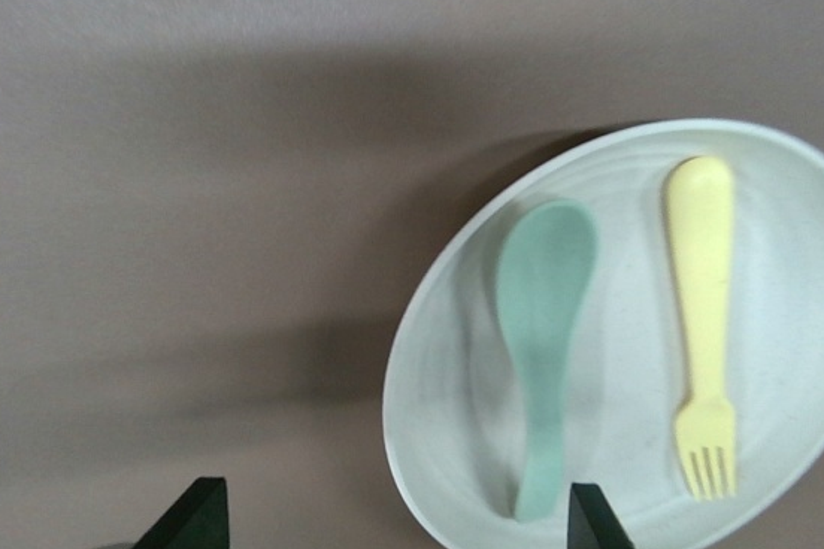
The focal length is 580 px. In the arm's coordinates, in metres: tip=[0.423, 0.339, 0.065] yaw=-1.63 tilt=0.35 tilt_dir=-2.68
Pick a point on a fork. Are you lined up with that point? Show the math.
Fork: pixel (702, 315)
Spot straight below the gripper: (383, 422)
Error right in the picture ≈ 0.131 m
Error up in the picture ≈ 0.023 m
Picture right, in the arm's axes = (cos(yaw), sin(yaw)) = (cos(-1.63), sin(-1.63)) = (-0.059, -0.998)
Picture up, in the arm's axes = (-sin(yaw), cos(yaw)) = (0.998, -0.059)
Move = error right × picture right + error up × picture up = 0.131 × (-0.059, -0.998) + 0.023 × (0.998, -0.059) = (0.015, -0.132) m
Goal = tip + move = (0.423, 0.339) + (0.015, -0.132) = (0.438, 0.207) m
Length of the move = √(0.015² + (-0.132)²) = 0.133 m
Lined up (within 0.02 m)? 0.133 ≥ 0.02, so no
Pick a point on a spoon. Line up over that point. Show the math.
Spoon: pixel (544, 337)
Spot straight below the gripper: (383, 422)
Error right in the picture ≈ 0.063 m
Error up in the picture ≈ 0.022 m
Picture right, in the arm's axes = (cos(yaw), sin(yaw)) = (cos(-1.63), sin(-1.63)) = (-0.059, -0.998)
Picture up, in the arm's axes = (-sin(yaw), cos(yaw)) = (0.998, -0.059)
Move = error right × picture right + error up × picture up = 0.063 × (-0.059, -0.998) + 0.022 × (0.998, -0.059) = (0.018, -0.064) m
Goal = tip + move = (0.423, 0.339) + (0.018, -0.064) = (0.441, 0.275) m
Length of the move = √(0.018² + (-0.064)²) = 0.066 m
Already lined up (within 0.02 m)? 0.066 ≥ 0.02, so no
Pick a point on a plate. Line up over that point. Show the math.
Plate: pixel (790, 306)
Spot straight below the gripper: (383, 422)
Error right in the picture ≈ 0.177 m
Error up in the picture ≈ 0.021 m
Picture right, in the arm's axes = (cos(yaw), sin(yaw)) = (cos(-1.63), sin(-1.63)) = (-0.059, -0.998)
Picture up, in the arm's axes = (-sin(yaw), cos(yaw)) = (0.998, -0.059)
Move = error right × picture right + error up × picture up = 0.177 × (-0.059, -0.998) + 0.021 × (0.998, -0.059) = (0.011, -0.178) m
Goal = tip + move = (0.423, 0.339) + (0.011, -0.178) = (0.434, 0.161) m
Length of the move = √(0.011² + (-0.178)²) = 0.178 m
Already lined up (within 0.02 m)? 0.178 ≥ 0.02, so no
